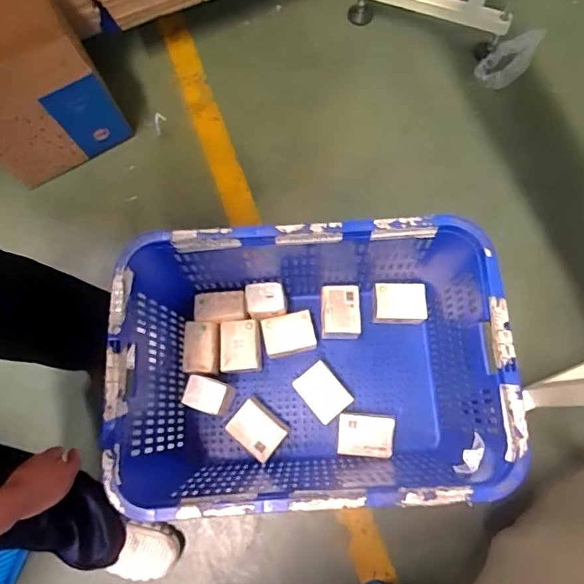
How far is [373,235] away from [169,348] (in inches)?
20.76

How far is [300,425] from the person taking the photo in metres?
1.161

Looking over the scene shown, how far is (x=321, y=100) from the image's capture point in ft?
5.013

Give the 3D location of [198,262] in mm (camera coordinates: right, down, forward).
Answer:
(-193, -62, 1014)

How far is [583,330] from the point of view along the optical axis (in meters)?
1.180

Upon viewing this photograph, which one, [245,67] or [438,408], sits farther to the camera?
[245,67]

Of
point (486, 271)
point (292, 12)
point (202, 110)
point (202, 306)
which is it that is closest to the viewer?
point (486, 271)

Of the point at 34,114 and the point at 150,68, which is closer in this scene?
the point at 34,114

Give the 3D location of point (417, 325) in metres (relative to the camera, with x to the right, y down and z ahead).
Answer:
(0.309, 0.081, 1.195)

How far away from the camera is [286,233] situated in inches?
36.09

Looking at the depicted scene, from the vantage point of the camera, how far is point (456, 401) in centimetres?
105.4

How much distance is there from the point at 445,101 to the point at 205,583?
1.396 meters

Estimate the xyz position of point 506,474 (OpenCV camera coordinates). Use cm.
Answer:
(36.0, 30.5, 82.0)

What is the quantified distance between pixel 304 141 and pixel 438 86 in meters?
0.430

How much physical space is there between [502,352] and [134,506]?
2.209ft

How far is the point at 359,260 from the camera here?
41.47 inches

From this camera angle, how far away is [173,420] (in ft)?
3.666

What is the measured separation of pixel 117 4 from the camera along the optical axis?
1234mm

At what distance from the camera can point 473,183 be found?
4.436ft

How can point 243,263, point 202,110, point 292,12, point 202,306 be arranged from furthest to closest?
point 292,12
point 202,110
point 202,306
point 243,263

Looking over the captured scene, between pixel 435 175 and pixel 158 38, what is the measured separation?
929 mm

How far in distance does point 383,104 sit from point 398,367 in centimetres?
80.7
